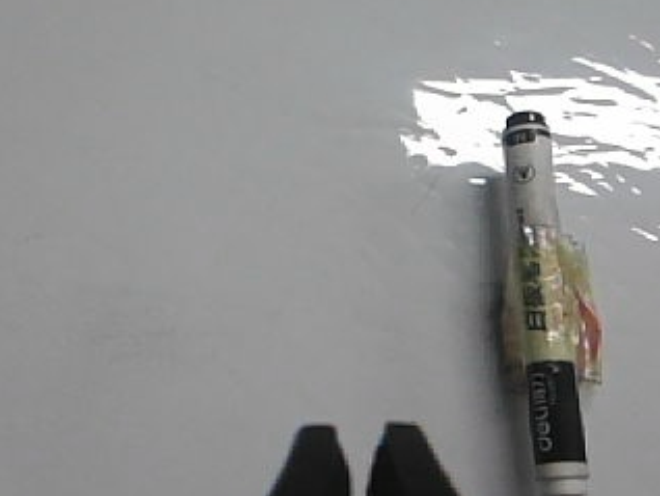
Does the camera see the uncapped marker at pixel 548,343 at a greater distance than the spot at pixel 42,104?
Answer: no
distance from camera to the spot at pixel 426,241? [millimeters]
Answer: 328mm from the camera.
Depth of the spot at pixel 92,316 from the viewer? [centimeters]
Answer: I'd estimate 31.7cm.
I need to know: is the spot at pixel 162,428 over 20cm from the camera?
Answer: yes
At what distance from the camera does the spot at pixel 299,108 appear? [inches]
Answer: Looks like 13.6in.
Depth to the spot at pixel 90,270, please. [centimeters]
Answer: About 32.2cm.
